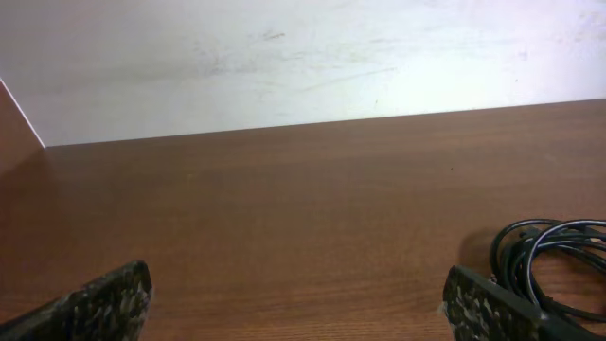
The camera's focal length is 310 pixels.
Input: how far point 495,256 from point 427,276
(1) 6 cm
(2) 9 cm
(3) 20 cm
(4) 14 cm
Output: (1)
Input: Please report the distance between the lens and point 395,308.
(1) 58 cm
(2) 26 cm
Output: (2)
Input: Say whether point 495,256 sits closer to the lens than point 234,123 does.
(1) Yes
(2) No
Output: (1)
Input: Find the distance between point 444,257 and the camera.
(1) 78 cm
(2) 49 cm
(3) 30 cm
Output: (3)
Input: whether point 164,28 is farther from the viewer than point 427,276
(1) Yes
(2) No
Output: (1)
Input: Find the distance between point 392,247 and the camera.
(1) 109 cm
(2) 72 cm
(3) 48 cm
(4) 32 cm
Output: (4)
